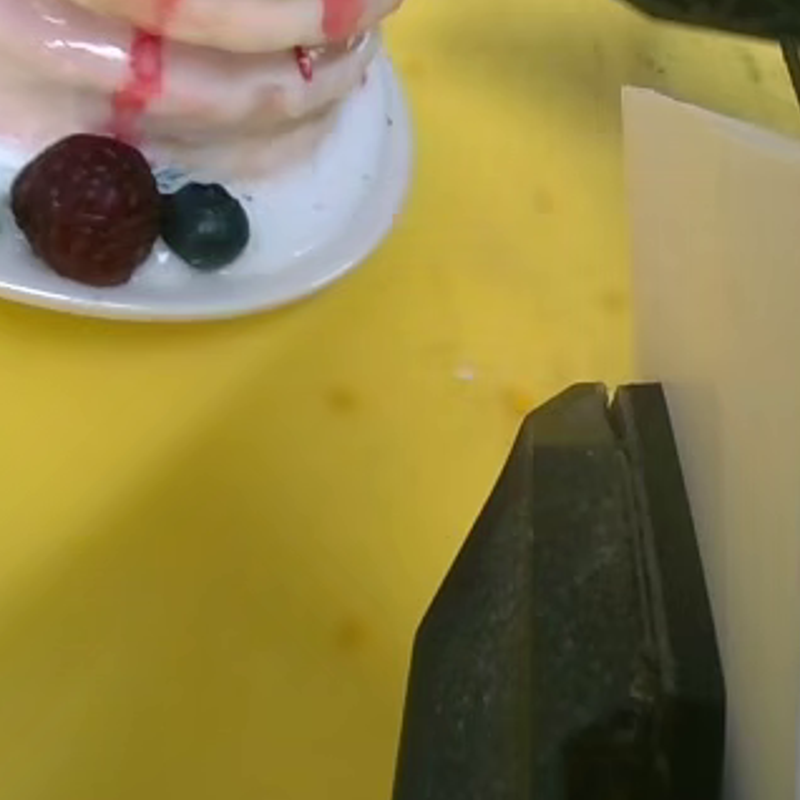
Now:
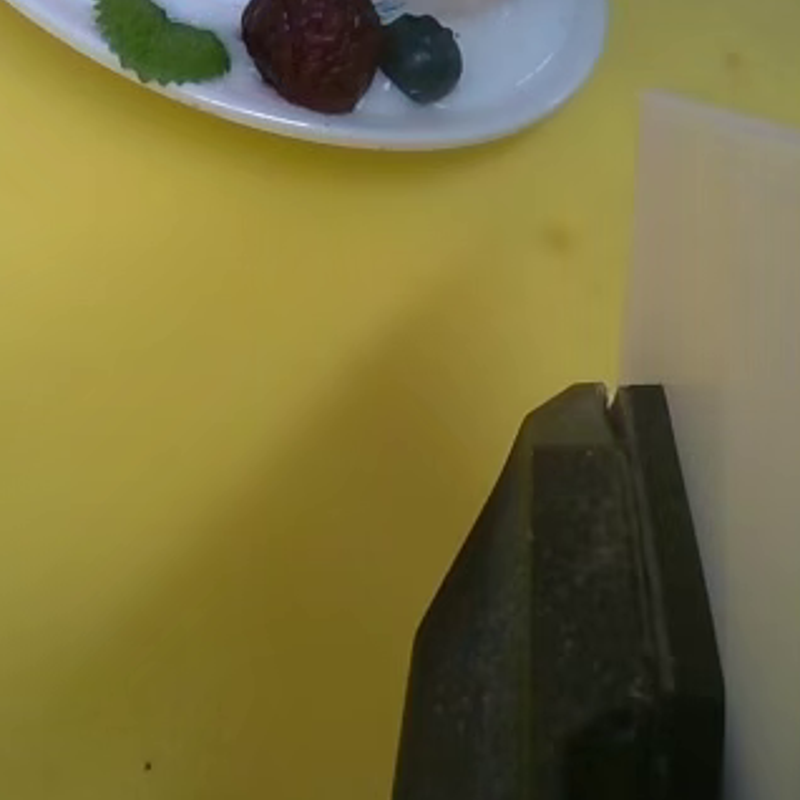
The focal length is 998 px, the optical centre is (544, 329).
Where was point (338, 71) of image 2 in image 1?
[111, 247]
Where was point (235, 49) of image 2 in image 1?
[2, 217]
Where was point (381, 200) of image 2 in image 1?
[157, 364]
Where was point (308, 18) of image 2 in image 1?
[79, 197]
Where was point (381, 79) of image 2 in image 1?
[160, 250]
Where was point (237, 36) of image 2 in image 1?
[6, 204]
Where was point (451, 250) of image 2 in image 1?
[228, 417]
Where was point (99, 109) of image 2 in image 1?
out of view
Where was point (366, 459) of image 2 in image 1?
[111, 654]
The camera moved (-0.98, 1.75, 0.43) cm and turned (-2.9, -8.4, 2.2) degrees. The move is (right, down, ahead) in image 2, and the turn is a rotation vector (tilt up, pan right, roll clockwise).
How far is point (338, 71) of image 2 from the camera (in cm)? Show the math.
Same point in image 1: (111, 247)
Lens distortion: small
With the camera's turn undone = (111, 247) rotated by (2.9, 8.4, -2.2) degrees = (270, 214)
Parallax in y = 214 - 71 = 143 px
Pixels from centre = 214 - 329 = -115 px
Depth = (focal length * move down - pixels from centre * move ahead) / parallax = (998 * 1.75 - (-115) * 0.43) / 143 = (1746.5 - (-49.45)) / 143 = 1795.95 / 143 = 12.6 cm
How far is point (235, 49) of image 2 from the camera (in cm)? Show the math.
Same point in image 1: (2, 217)
Lens distortion: small
With the camera's turn undone = (2, 217) rotated by (2.9, 8.4, -2.2) degrees = (172, 191)
Parallax in y = 191 - 49 = 142 px
Pixels from centre = 191 - 329 = -138 px
Depth = (focal length * move down - pixels from centre * move ahead) / parallax = (998 * 1.75 - (-138) * 0.43) / 142 = (1746.5 - (-59.34)) / 142 = 1805.84 / 142 = 12.7 cm
